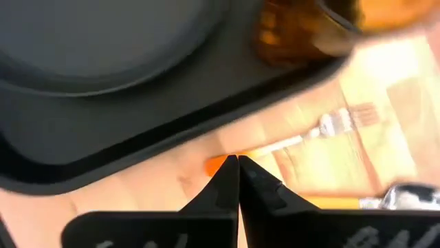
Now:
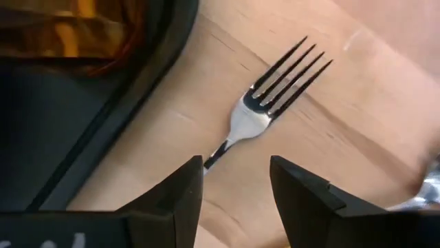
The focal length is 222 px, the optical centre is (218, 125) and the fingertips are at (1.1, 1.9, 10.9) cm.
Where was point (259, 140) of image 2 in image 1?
[327, 139]
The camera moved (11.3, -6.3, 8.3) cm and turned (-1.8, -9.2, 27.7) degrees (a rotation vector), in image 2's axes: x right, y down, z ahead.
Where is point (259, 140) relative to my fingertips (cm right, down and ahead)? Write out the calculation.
In image 1: (327, 139)
Lens distortion: small
Corrected for the turn = (327, 139) rotated by (1.8, 9.2, -27.7) degrees = (366, 67)
Parallax in x = 366 − 259 = 107 px
Pixels from centre = 366 − 218 = 148 px
Depth = (focal length × move right − pixels from centre × move ahead) / parallax = (222 × 11.3 − 148 × 8.3) / 107 = (2508.6 − 1228.4) / 107 = 1280.2 / 107 = 12.0 cm
Right of the camera = (x − centre x) × depth / focal length = (259 − 218) × 12.0 / 222 = 2.2 cm
Down from the camera = (y − centre y) × depth / focal length = (140 − 125) × 12.0 / 222 = 0.8 cm
Offset = (right, down, depth) − fingertips = (2.2, 0.8, 12.0) − (1.1, 1.9, 10.9) = (1.1, -1.1, 1.1) cm
If I closed now, would that point be between the fingertips? maybe
